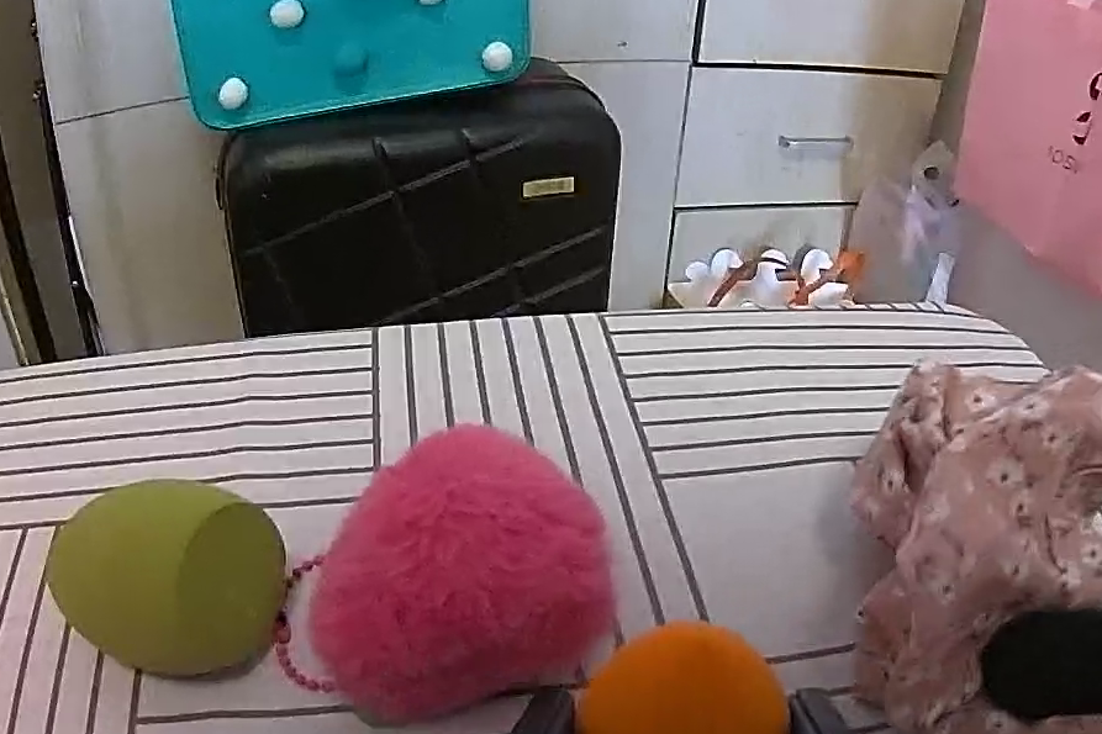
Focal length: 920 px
In the camera view, which way is the green sponge from the orange sponge ball seen at <684, 724>: left or right?
Answer: Left
With the pink fluffy ball seen at <465, 579> as the goal, is the required motion of the orange sponge ball seen at <684, 724> to the left or to the right in the image?
Answer: Left
Should the pink fluffy ball seen at <465, 579> go down or up in the frame in order to reach the black suitcase seen at <458, 206>?
Answer: Up
In this photo, would you say the green sponge is down or up from the black suitcase seen at <458, 206>?
Answer: Down
The black suitcase seen at <458, 206> is fixed in place; which horizontal direction should the orange sponge ball seen at <684, 724> be shifted to reach it?
Answer: Left
Does the pink fluffy ball seen at <465, 579> measure narrower than 2 centimeters?
Answer: No
